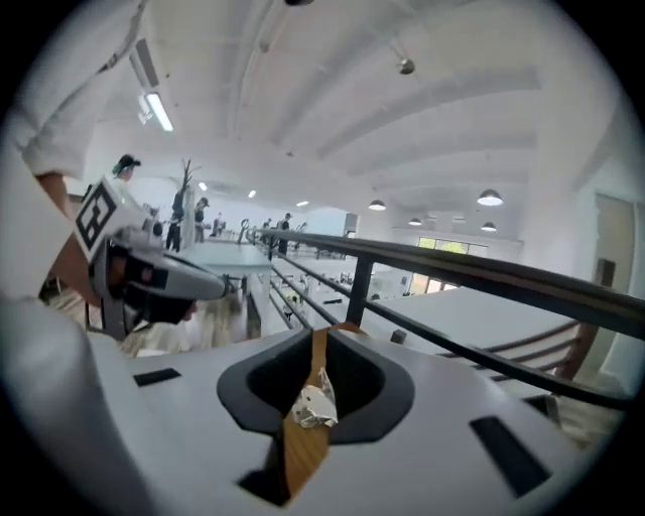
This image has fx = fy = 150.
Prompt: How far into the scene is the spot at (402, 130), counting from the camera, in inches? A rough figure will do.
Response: Maybe 103 in.

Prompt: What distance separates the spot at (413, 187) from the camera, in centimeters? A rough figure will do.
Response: I'd say 476 cm.

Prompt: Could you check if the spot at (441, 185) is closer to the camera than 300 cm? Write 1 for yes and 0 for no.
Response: 0

